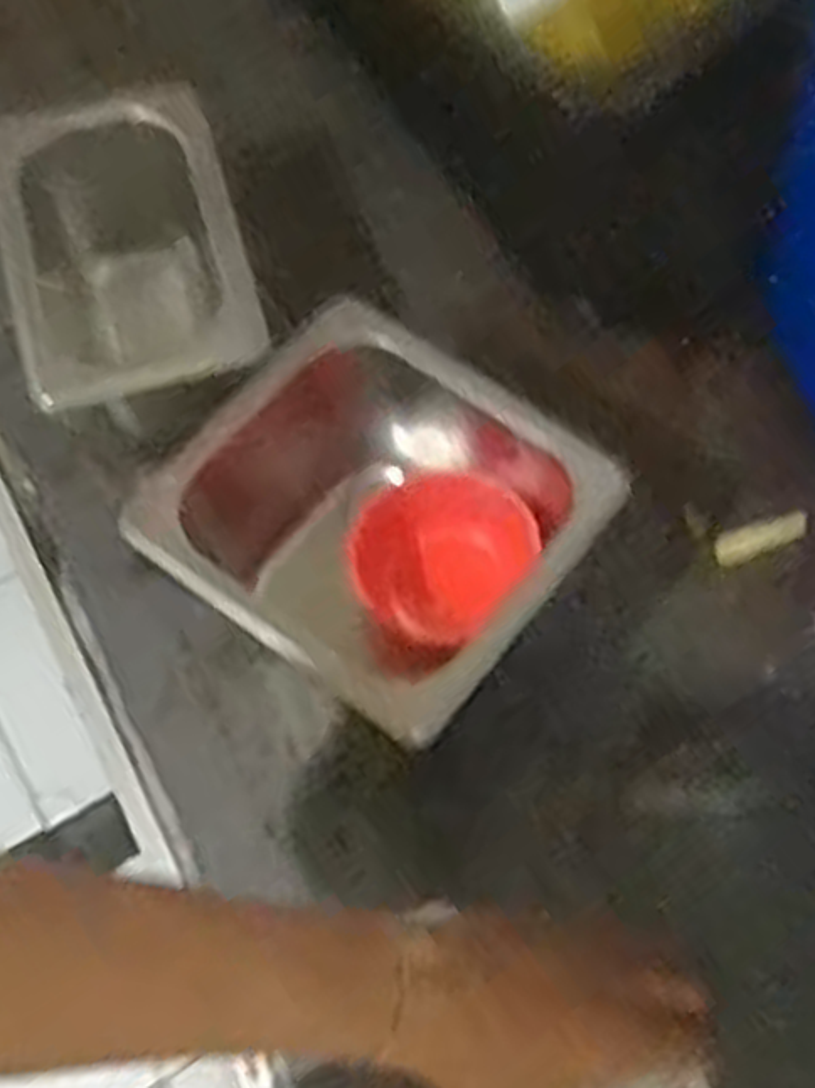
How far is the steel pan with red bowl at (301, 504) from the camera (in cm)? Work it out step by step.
Edges: (229, 397), (531, 621)
True span ≈ 18.0 cm
Span in pixels = √((531 − 229)² + (621 − 397)²) = 376 px
Focal length ≈ 1320 px
Depth = focal length × true span ÷ span in pixels = 1320 × 18.0 ÷ 376 = 63.2 cm
